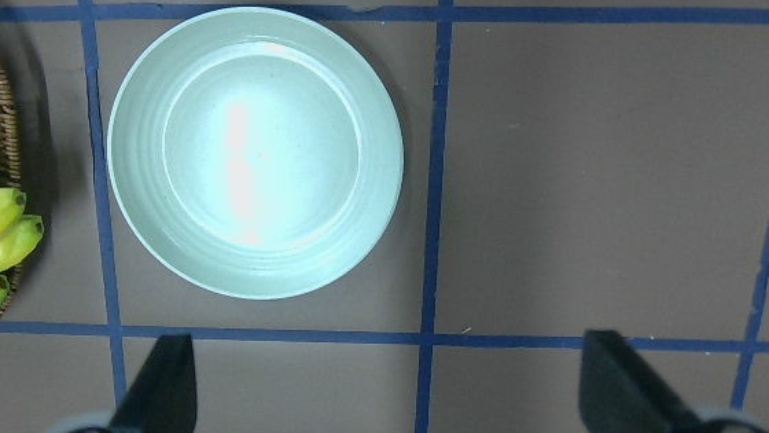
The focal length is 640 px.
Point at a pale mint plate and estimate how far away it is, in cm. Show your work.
Location: (254, 143)
Opposite edges: (107, 152), (403, 152)
Span in the image = 403 − 107 = 296 px
Actual span ≈ 19.6 cm
Depth = focal length × actual span ÷ span in the image = 640 × 19.6 ÷ 296 = 42.4 cm
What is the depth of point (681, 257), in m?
0.46
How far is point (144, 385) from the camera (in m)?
0.12
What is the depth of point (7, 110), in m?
0.41
